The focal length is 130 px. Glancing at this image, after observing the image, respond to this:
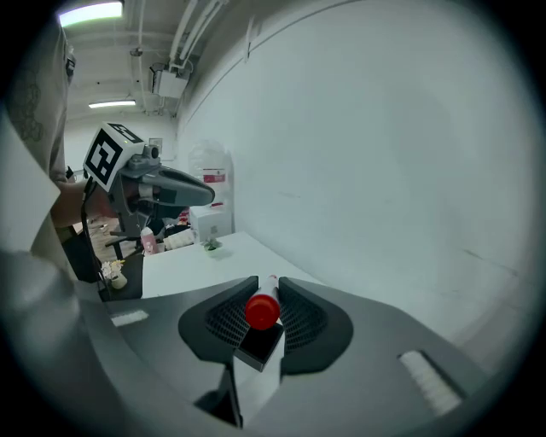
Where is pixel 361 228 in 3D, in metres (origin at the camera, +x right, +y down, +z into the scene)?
(0.295, 0.039, 0.382)

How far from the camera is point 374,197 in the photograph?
0.34 m

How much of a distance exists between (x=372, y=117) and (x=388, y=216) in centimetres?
31.5

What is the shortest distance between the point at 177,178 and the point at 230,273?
0.44 metres

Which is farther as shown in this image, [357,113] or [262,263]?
[262,263]

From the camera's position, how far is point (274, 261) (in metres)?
0.60

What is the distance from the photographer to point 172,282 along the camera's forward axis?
0.40m

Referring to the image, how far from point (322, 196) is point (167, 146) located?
543.9 centimetres

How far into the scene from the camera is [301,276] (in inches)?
20.51

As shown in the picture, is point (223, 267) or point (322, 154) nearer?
point (322, 154)

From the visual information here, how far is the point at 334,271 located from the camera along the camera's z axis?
46.9 cm

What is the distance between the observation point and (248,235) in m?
0.83

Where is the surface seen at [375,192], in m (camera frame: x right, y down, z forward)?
(0.317, -0.074, 0.333)

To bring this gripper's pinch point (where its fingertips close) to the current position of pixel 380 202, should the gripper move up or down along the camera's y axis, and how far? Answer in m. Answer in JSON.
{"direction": "up", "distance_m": 0.096}

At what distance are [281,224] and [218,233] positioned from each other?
23.31 inches

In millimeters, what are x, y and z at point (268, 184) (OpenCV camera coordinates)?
(-25, -168, 667)

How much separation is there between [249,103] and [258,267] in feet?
3.16

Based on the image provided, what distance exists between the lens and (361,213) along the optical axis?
37.6 cm

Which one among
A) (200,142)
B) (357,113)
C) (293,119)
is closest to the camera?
(357,113)

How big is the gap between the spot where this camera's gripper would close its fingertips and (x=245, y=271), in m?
0.47

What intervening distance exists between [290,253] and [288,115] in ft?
2.15

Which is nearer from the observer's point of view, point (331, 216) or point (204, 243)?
point (331, 216)

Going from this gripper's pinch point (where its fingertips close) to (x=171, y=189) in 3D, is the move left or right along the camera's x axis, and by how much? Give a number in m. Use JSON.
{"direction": "left", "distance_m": 0.129}

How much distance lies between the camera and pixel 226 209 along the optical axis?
988 mm

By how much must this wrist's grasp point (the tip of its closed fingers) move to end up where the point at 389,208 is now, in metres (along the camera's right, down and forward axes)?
(0.357, -0.077, 0.204)

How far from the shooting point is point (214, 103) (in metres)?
1.03

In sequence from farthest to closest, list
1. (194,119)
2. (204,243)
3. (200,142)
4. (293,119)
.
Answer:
(194,119)
(200,142)
(204,243)
(293,119)
